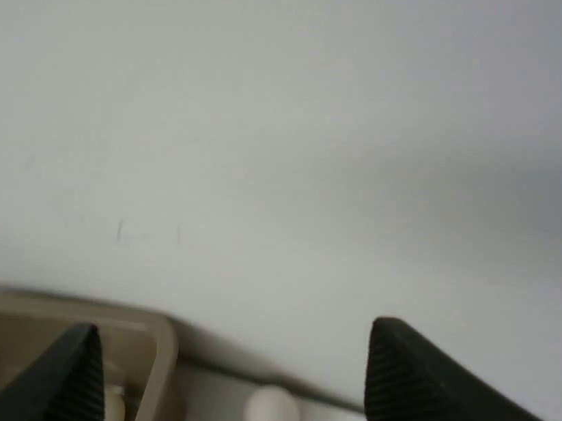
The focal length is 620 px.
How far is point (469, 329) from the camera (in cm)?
27.0
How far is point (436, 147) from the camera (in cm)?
17.6
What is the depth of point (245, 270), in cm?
31.2
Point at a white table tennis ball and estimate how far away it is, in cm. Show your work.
Pixel: (270, 417)
Endpoints: (244, 413), (299, 413)
Span in the image = 299 − 244 = 55 px
Real span ≈ 3.8 cm
Depth = focal length × real span / span in the image = 620 × 3.8 / 55 = 42.8 cm
